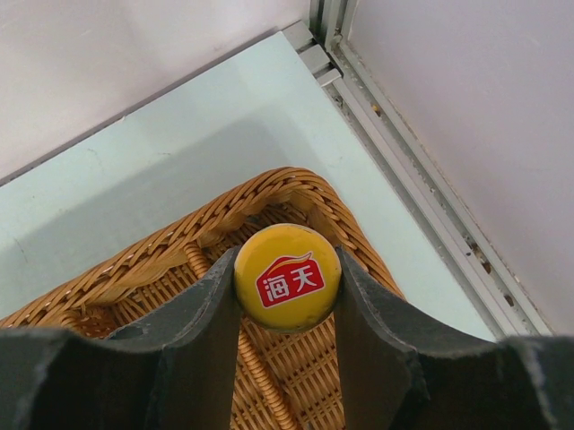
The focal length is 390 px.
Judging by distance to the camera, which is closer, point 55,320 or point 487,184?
point 55,320

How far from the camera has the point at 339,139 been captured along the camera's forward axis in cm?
33.5

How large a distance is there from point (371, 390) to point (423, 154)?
0.339 meters

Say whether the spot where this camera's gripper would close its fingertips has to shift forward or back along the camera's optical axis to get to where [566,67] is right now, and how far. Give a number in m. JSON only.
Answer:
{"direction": "forward", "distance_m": 0.055}

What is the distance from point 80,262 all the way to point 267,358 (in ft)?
0.556

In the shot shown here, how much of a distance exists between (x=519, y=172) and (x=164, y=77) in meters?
0.296

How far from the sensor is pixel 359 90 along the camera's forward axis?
1.237 ft

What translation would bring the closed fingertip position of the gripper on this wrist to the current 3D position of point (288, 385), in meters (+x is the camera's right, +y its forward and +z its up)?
(0.001, 0.139, -0.111)

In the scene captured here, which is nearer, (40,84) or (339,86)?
(40,84)

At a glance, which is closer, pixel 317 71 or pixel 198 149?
pixel 198 149

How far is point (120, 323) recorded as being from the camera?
294 millimetres

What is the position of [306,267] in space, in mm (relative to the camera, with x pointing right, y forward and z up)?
(6, 116, -16)

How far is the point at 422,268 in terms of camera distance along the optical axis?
317 millimetres

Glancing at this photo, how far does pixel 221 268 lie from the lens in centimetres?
12.0

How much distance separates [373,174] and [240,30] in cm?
17.1

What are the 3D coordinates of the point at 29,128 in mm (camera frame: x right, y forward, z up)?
(-198, 296, 66)

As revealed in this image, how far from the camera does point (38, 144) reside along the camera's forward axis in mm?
318

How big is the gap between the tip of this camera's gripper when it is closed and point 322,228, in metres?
0.138

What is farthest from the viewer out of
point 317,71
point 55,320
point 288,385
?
point 317,71

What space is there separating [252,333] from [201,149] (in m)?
0.158

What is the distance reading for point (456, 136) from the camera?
12.86 inches

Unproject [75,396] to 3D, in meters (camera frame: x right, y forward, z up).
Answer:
(-0.019, 0.035, -0.016)

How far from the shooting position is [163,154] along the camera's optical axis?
33.0cm

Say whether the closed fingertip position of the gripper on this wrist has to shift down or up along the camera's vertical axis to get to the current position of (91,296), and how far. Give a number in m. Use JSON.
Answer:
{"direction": "down", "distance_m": 0.036}

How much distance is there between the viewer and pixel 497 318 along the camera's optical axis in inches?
13.77

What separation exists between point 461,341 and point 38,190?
0.352 m

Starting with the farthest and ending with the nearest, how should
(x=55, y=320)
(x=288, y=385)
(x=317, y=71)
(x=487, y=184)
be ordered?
(x=317, y=71), (x=487, y=184), (x=288, y=385), (x=55, y=320)
